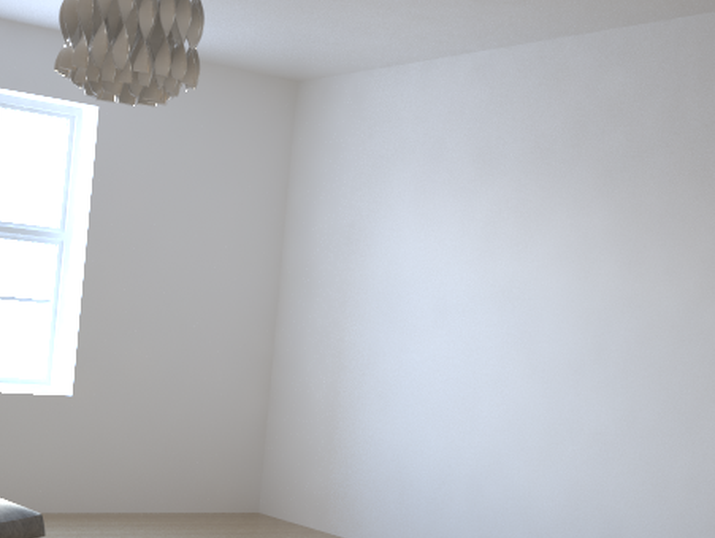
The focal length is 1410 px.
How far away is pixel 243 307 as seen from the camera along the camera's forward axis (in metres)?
8.91

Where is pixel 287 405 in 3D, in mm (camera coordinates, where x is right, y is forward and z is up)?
(-441, 8853, -862)

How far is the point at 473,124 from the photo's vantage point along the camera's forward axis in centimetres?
766

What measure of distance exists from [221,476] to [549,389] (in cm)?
269

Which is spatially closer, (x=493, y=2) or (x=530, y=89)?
(x=493, y=2)

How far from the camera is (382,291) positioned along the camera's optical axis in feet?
26.8

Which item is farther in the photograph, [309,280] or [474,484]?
[309,280]

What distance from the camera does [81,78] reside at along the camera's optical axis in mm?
3424

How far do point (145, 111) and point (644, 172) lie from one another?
3.26 meters

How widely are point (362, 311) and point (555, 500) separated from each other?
1940mm

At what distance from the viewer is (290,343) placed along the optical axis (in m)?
8.90

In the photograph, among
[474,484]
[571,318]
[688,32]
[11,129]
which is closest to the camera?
[688,32]

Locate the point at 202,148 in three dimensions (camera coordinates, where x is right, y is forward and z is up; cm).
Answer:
(-96, 872, 75)

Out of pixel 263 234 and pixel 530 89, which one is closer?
pixel 530 89

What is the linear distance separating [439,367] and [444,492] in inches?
26.8

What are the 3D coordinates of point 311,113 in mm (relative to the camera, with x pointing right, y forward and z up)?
(-293, 8964, 986)

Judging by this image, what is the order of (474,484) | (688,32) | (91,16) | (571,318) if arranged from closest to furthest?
(91,16) → (688,32) → (571,318) → (474,484)

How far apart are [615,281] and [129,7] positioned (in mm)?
3844

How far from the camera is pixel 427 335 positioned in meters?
7.80

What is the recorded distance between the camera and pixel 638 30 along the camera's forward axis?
22.1 ft

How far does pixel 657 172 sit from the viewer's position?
655 centimetres

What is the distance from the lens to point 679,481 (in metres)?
6.26

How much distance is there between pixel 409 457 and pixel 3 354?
97.4 inches
